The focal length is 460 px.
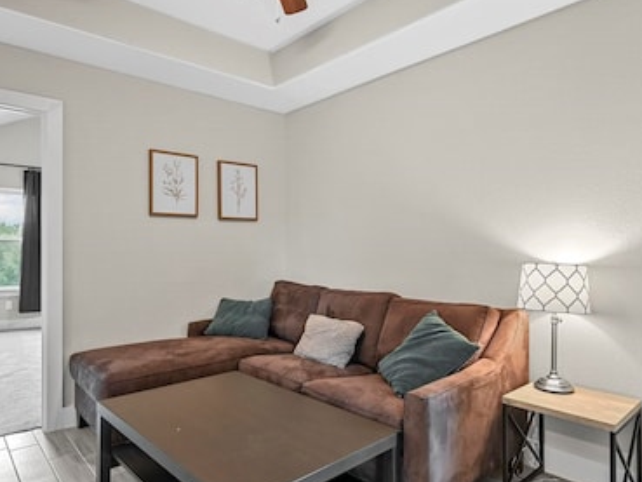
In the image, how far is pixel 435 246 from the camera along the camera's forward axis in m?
3.32

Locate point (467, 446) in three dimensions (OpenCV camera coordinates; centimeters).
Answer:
(69, 98, 220)

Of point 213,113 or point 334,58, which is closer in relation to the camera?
point 334,58

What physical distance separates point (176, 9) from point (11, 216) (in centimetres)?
562

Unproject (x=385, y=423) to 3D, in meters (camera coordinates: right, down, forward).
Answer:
(0.30, 0.85, 2.14)

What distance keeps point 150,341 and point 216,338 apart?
19.8 inches

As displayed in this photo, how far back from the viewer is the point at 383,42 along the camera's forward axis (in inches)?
120

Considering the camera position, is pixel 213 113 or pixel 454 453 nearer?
pixel 454 453

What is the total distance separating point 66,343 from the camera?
3.20m

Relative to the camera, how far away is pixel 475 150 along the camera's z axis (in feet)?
10.1

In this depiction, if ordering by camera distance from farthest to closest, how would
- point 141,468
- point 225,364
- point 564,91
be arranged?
point 225,364
point 564,91
point 141,468

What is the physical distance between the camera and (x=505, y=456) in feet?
7.61

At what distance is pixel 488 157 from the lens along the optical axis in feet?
9.89

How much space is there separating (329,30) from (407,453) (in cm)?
281

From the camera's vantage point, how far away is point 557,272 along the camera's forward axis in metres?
2.36

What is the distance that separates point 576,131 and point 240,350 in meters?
2.54

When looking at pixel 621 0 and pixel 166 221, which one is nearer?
pixel 621 0

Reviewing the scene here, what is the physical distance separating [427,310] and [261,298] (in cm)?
197

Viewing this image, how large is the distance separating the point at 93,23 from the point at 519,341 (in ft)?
10.6

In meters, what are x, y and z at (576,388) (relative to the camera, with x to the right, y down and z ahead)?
(1.35, 0.78, 2.47)

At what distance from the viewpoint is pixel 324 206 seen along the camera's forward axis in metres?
4.21

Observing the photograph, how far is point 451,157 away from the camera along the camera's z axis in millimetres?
3222

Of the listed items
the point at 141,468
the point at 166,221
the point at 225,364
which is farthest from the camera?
the point at 166,221
